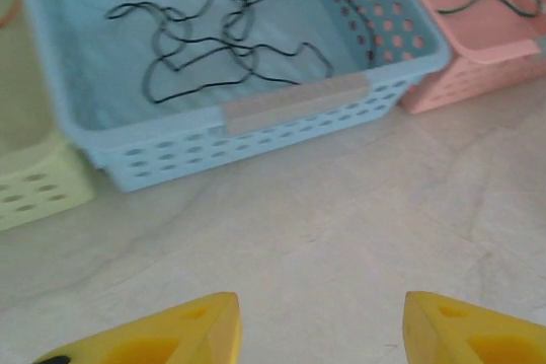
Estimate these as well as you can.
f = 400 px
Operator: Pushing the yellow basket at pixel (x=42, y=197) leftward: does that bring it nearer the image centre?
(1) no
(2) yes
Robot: 1
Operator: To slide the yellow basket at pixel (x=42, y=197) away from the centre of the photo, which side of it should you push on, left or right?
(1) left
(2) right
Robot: 2
